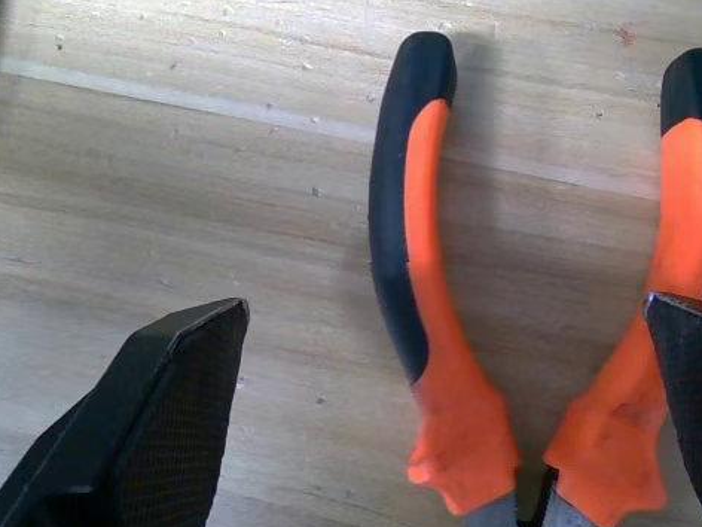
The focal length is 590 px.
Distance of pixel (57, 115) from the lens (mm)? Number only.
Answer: 142
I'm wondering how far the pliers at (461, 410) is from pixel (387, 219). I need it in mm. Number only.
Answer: 37
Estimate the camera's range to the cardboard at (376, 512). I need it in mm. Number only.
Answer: Not in this picture
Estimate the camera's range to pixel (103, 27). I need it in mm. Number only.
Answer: 143
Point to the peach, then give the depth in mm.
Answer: Not in view
